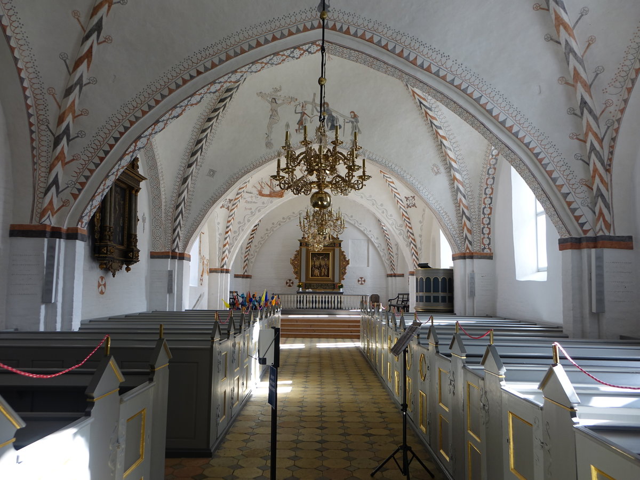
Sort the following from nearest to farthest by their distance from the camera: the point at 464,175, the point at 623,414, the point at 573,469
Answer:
the point at 573,469 → the point at 623,414 → the point at 464,175

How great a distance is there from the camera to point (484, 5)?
5969 millimetres

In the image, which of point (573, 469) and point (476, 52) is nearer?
point (573, 469)

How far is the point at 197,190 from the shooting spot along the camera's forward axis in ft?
35.2

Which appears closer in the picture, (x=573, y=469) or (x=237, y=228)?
(x=573, y=469)

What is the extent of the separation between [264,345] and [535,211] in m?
7.87

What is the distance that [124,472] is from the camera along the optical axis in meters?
2.46

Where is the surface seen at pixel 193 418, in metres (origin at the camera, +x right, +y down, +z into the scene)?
(-1.09, 1.55, 4.17)

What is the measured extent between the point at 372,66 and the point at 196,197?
17.8ft

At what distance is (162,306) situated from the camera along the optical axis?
34.3ft

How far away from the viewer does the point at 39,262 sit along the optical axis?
20.2ft

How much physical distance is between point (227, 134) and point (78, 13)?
4698 millimetres

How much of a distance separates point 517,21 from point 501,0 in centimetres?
36

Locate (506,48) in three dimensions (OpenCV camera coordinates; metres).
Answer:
(2.44, -2.50, 6.30)

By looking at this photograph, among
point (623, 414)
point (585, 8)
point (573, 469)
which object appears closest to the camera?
point (573, 469)

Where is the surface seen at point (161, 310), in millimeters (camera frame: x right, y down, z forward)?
(-3423, 1530, 10445)

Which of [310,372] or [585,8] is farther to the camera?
[310,372]

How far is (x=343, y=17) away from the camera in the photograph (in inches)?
246

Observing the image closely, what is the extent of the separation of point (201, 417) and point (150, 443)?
4.28ft

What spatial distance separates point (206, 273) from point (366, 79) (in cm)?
978

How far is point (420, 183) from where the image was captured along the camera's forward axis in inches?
437

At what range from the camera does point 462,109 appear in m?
6.82

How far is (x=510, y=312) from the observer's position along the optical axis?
392 inches
